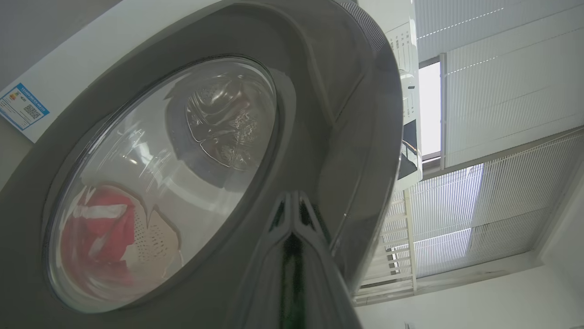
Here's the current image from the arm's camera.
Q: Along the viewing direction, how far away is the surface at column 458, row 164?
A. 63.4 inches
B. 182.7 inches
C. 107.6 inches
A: A
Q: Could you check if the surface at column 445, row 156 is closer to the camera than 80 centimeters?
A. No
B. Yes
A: A
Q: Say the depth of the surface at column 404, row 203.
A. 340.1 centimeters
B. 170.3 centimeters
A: B
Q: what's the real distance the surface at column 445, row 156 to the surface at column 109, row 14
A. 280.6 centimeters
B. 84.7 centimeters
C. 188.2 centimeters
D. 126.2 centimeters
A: C
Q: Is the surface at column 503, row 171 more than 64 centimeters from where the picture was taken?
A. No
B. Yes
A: B
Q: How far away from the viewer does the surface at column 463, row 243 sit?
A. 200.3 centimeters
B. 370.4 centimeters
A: A
